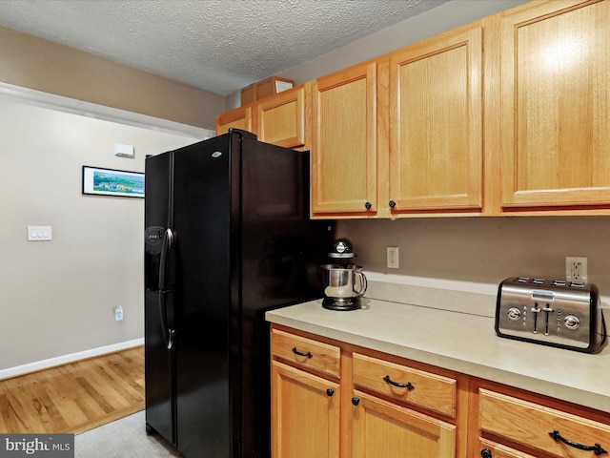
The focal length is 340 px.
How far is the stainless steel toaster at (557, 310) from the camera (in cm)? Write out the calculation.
Endpoints: (494, 312), (606, 324)
True size ≈ 39.5 cm
Size in pixels = √((606 - 494)² + (324 - 312)²) = 113 px
Depth = focal length × true size / size in pixels = 340 × 39.5 / 113 = 118.8 cm
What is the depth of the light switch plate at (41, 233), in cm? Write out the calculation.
Endpoints: (27, 233), (52, 233)
True size ≈ 22.3 cm
Size in pixels = 52 - 27 = 25 px
Depth = focal length × true size / size in pixels = 340 × 22.3 / 25 = 303.3 cm
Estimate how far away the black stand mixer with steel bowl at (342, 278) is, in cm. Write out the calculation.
Endpoints: (344, 237), (344, 310)
True size ≈ 37.2 cm
Size in pixels = 310 - 237 = 73 px
Depth = focal length × true size / size in pixels = 340 × 37.2 / 73 = 173.3 cm
